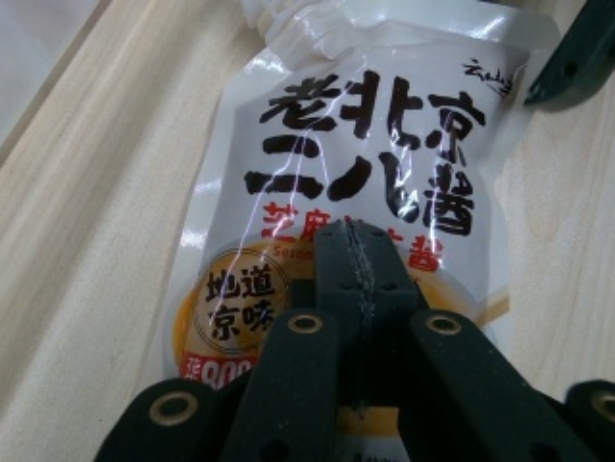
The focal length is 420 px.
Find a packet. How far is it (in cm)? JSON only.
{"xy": [371, 118], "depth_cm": 10.2}
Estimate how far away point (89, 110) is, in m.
0.120
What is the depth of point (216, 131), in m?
0.119
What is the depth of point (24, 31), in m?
0.099
